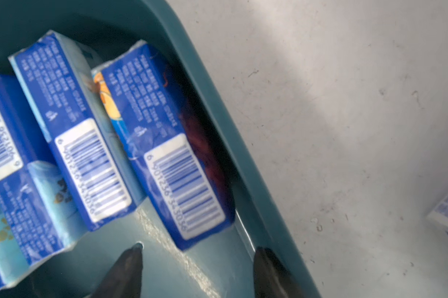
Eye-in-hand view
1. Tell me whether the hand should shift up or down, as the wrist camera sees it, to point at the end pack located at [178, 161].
Up.
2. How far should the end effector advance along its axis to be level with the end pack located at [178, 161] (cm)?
Around 1.5 cm.
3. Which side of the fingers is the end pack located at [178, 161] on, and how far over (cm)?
0.8 cm left.
